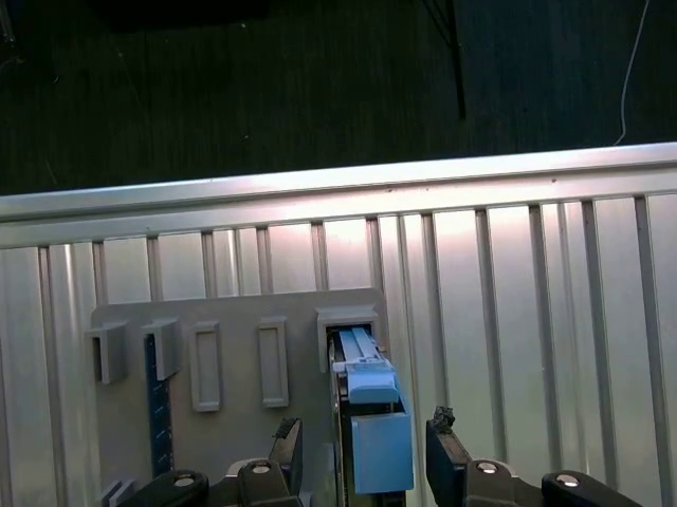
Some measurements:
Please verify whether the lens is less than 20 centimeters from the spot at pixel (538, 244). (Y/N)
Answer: N
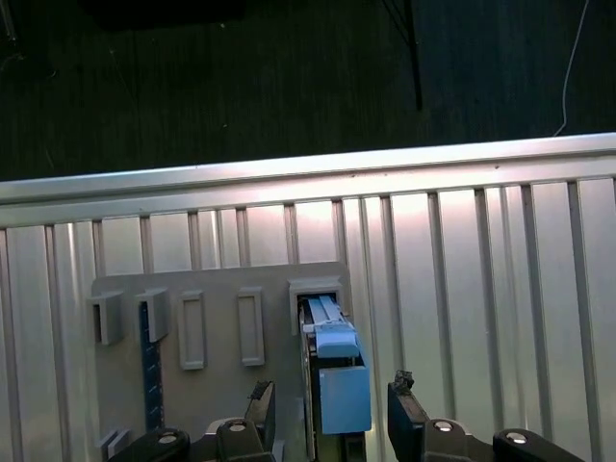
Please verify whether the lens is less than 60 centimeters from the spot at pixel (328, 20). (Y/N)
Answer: N
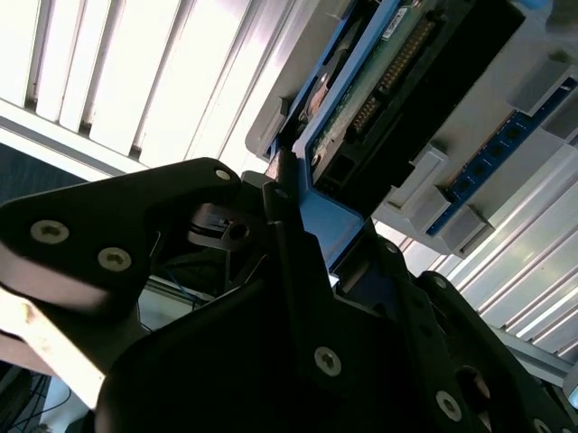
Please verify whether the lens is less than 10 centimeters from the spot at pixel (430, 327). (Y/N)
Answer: Y
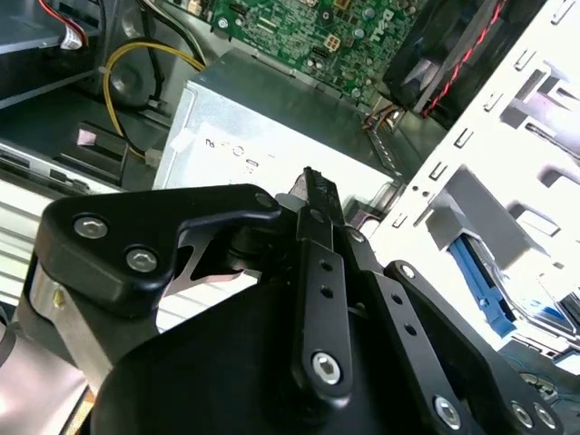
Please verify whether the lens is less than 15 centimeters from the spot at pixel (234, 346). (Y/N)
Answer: Y
